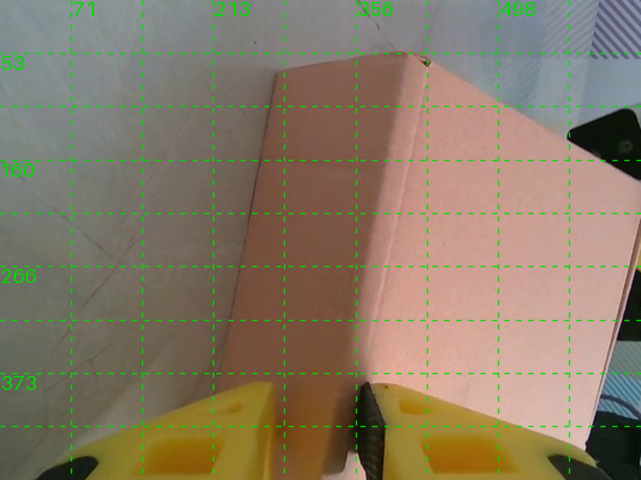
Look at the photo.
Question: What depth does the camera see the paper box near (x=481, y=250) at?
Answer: 11.3 cm

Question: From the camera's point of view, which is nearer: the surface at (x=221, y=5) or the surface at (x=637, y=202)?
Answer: The surface at (x=221, y=5)

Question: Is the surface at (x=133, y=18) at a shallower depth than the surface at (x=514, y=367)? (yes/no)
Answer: Yes

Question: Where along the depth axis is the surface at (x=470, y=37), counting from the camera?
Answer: 21.6 cm

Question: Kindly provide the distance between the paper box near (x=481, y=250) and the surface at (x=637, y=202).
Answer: 9.4 cm

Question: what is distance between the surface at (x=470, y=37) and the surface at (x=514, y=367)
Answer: 15.3 cm

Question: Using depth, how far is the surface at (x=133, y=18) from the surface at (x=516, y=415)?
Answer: 14.2 cm

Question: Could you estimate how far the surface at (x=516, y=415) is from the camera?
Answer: 14.2 cm

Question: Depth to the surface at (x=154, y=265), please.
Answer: 9.2 cm

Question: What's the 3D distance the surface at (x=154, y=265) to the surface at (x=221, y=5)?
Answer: 5.3 cm

